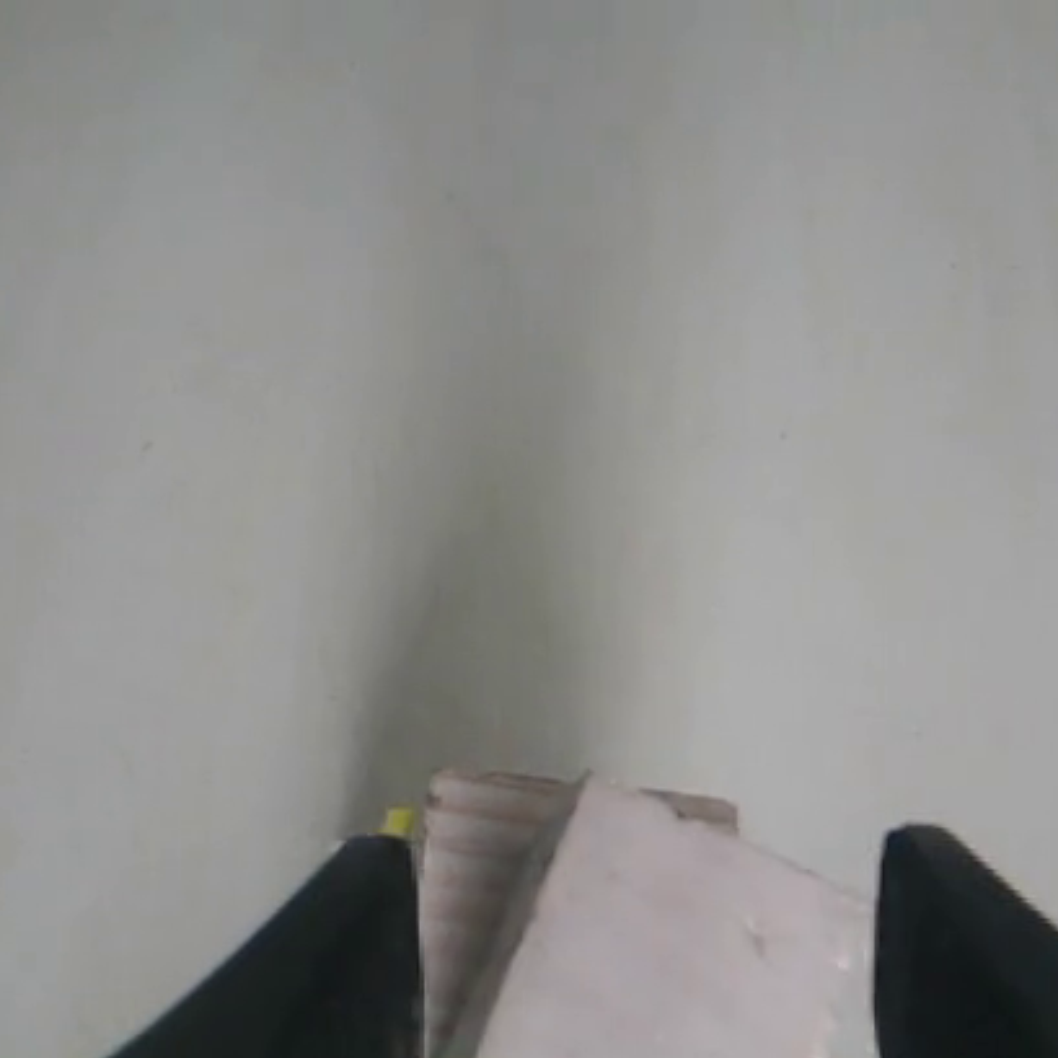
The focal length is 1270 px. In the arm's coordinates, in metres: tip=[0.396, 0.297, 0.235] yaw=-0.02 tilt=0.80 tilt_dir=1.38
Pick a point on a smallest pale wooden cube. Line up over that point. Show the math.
Smallest pale wooden cube: pixel (645, 1023)
Spot straight below the gripper: (587, 972)
Error right in the image ≈ 0.007 m
Error up in the image ≈ -0.006 m
Image right, in the arm's axes = (cos(yaw), sin(yaw)) = (cos(-0.02), sin(-0.02)) = (1.000, -0.020)
Image up, in the arm's axes = (-sin(yaw), cos(yaw)) = (0.020, 1.000)
Move = error right × image right + error up × image up = 0.007 × (1.000, -0.020) + (-0.006) × (0.020, 1.000) = (0.007, -0.006) m
New position = tip + move = (0.396, 0.297) + (0.007, -0.006) = (0.403, 0.291) m
Length of the move = √(0.007² + (-0.006)²) = 0.009 m
Lined up to begin with (within 0.02 m)? 0.009 < 0.02, so yes
